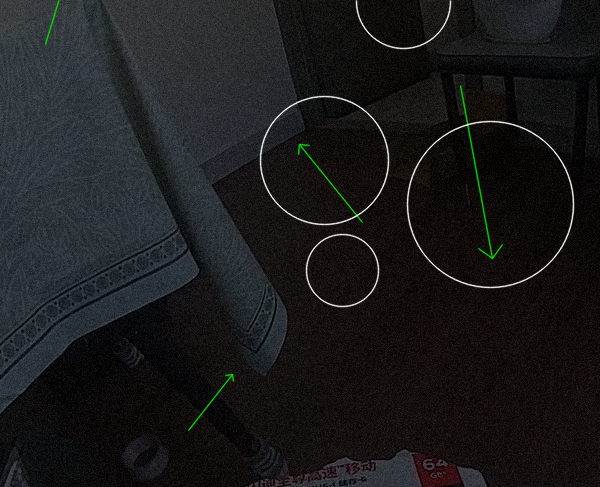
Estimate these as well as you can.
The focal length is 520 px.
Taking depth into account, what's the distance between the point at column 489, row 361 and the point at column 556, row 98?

Around 1.03m.

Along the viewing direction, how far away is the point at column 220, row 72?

Around 1.99m.

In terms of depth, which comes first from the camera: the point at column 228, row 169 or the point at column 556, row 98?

The point at column 556, row 98.

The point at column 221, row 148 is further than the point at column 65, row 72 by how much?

Around 1.69m.

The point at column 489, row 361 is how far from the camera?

Around 0.86m.

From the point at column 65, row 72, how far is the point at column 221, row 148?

Around 1.71m.

